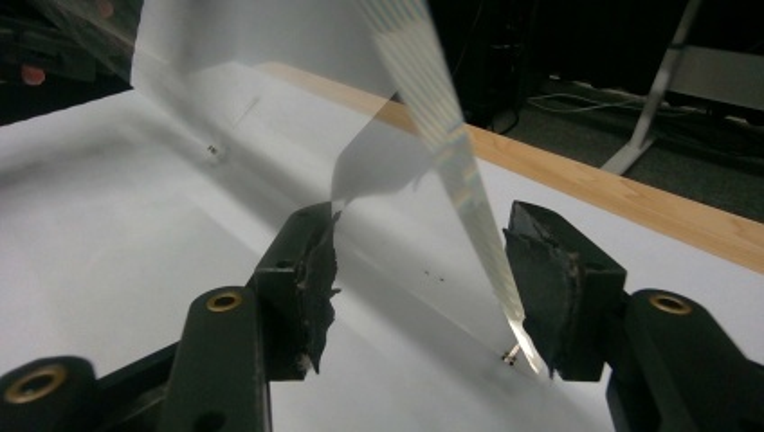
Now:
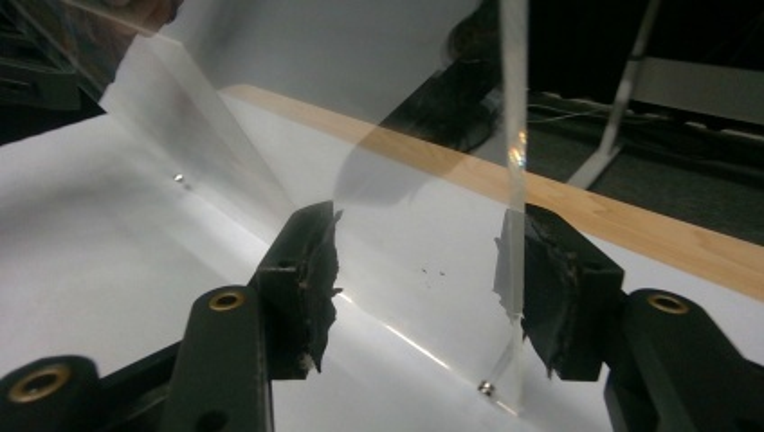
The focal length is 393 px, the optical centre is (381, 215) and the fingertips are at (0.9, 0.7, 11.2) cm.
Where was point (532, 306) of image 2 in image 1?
[585, 264]
